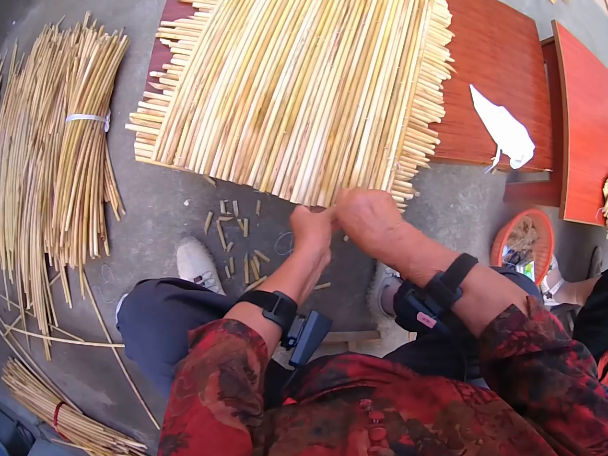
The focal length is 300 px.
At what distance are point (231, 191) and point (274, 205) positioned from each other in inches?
4.08

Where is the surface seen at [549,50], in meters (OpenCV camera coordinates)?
(0.658, -0.482, 0.480)

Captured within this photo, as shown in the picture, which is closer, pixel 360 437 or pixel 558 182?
pixel 360 437

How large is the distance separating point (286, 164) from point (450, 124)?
0.320m

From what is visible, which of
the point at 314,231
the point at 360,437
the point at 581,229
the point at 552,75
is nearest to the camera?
the point at 360,437

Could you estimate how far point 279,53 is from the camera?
0.406 metres

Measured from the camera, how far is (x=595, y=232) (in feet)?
2.695

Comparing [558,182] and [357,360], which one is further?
[558,182]

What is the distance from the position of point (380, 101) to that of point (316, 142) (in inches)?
5.12

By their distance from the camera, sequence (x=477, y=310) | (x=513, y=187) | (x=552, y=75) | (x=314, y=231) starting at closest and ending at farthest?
1. (x=477, y=310)
2. (x=314, y=231)
3. (x=552, y=75)
4. (x=513, y=187)

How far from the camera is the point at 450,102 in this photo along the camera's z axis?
1.560 ft

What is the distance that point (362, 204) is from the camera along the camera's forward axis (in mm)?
360

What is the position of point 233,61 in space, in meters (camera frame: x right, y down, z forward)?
(-0.117, -0.254, 0.397)

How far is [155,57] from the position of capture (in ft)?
1.274

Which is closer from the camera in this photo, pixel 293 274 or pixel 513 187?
pixel 293 274

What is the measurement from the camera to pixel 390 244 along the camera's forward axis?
0.336 meters

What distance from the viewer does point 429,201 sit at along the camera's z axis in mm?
704

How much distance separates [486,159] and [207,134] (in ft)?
1.740

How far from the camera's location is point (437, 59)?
0.443 meters

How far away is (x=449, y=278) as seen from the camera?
27.7 centimetres

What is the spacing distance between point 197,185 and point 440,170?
61.0 centimetres

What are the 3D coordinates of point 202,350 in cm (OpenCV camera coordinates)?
(-9.7, 11.4, 24.8)

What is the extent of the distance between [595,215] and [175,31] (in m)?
1.067
